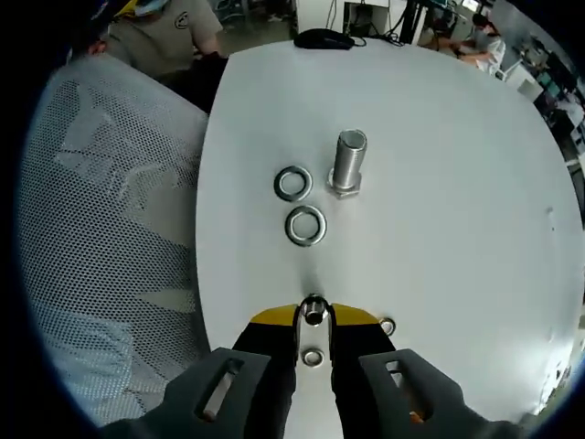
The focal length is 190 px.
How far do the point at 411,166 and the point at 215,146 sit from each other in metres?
0.222

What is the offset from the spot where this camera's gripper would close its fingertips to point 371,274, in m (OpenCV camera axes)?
(0.044, -0.008, 0.026)

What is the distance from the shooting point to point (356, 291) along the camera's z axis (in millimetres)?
151

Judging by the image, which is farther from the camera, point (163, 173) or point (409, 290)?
point (163, 173)

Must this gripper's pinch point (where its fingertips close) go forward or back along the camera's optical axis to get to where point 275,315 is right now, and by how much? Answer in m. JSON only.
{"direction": "back", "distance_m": 0.039}

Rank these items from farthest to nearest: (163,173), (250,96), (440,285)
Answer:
(250,96), (163,173), (440,285)

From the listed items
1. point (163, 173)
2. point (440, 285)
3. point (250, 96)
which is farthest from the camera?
point (250, 96)

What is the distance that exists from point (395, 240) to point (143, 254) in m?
0.247

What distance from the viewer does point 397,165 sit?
0.586ft

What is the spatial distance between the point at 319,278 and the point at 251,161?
0.436 ft

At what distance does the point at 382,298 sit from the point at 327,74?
29.3 cm

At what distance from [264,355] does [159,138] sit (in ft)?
0.791

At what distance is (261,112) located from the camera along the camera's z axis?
20.8 cm

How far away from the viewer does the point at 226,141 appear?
0.655 ft

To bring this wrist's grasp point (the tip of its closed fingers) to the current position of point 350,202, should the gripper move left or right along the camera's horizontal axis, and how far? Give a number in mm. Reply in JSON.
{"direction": "right", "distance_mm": 28}

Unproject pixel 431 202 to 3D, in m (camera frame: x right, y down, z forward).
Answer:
(0.127, -0.017, 0.167)

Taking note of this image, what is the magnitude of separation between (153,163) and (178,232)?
0.288ft

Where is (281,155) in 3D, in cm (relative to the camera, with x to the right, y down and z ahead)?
(-2.5, -6.5, 18.8)

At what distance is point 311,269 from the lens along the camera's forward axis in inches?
6.21

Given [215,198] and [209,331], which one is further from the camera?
[215,198]

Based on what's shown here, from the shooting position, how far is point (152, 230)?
15.7 centimetres

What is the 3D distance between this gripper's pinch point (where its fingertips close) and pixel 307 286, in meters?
0.029

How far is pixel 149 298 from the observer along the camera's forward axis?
133 millimetres

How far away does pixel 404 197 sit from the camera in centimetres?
17.0

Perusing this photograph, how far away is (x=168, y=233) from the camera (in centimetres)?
17.6

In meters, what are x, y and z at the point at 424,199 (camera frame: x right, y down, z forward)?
(0.118, -0.020, 0.168)
